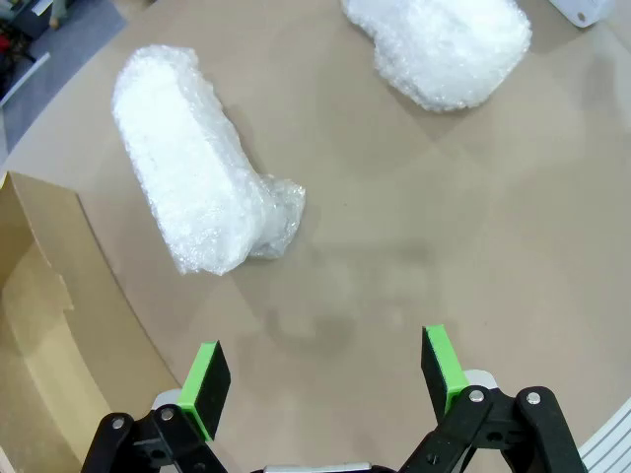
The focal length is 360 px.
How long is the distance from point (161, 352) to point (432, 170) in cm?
25.3

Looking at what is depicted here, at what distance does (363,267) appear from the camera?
0.805 feet

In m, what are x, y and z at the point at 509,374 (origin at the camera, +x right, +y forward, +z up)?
(0.138, 0.221, -0.096)

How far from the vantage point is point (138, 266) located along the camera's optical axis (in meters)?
0.273

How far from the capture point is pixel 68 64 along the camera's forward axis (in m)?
1.559

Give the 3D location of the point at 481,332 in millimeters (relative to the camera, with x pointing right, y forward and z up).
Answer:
(114, 228, -63)

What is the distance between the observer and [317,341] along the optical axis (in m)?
0.245

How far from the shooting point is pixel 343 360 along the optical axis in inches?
9.48

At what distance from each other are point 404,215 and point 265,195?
3.89 inches

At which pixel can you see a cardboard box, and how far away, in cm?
(39, 326), 28.5 cm

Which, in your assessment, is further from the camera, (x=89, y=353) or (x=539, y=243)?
(x=539, y=243)

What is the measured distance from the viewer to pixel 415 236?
0.242m

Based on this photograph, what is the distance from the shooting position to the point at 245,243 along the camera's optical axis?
17.6 cm

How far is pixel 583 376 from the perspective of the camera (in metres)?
0.210

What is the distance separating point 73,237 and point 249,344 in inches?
6.76

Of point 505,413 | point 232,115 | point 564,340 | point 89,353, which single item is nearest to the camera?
point 505,413

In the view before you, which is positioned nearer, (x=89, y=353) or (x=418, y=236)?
(x=89, y=353)

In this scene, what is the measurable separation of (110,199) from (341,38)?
24.6 centimetres
